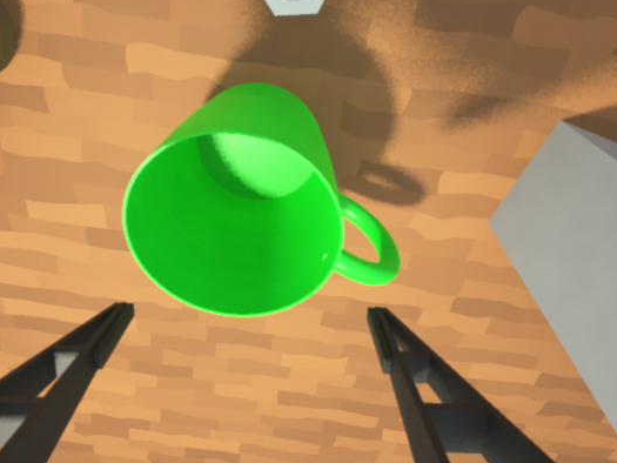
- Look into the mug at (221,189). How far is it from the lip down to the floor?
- ~0.084 metres
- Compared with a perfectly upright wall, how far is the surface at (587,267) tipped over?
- ~0°
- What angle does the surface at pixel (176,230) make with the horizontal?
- ~86°
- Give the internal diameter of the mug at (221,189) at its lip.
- ~0.081 metres
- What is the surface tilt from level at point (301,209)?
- ~83°
